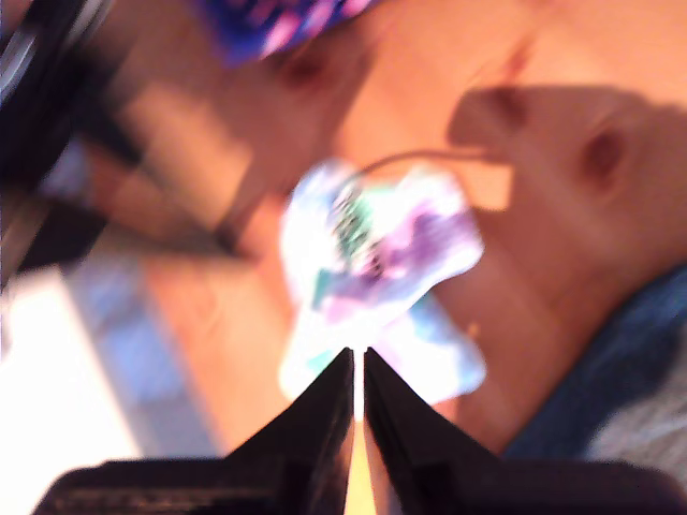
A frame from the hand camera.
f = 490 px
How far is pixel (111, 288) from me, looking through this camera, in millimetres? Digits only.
404

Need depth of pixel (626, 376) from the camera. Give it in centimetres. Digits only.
23.3

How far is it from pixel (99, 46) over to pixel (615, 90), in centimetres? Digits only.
23.2

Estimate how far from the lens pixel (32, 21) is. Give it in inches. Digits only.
5.0

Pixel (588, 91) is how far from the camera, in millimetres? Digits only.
252

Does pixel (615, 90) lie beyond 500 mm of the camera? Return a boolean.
False

